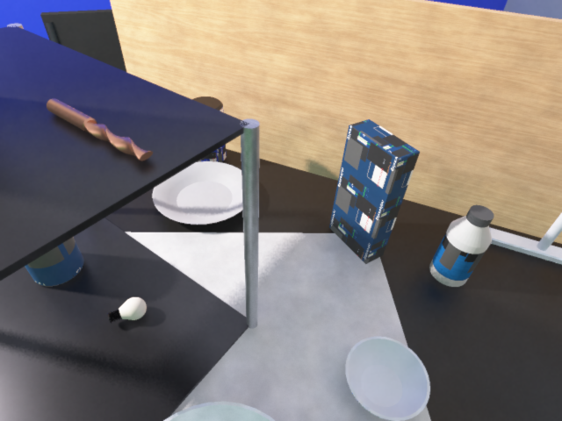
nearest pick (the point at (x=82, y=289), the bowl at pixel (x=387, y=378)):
The bowl at pixel (x=387, y=378)
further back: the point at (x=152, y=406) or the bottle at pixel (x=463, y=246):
The bottle at pixel (x=463, y=246)
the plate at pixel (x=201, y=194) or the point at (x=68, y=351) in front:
The point at (x=68, y=351)
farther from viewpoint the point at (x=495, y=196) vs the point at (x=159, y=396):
The point at (x=495, y=196)
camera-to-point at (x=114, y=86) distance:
32.0 cm
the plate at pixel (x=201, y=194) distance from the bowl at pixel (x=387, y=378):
42.6 cm
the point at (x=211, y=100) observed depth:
68.7 cm
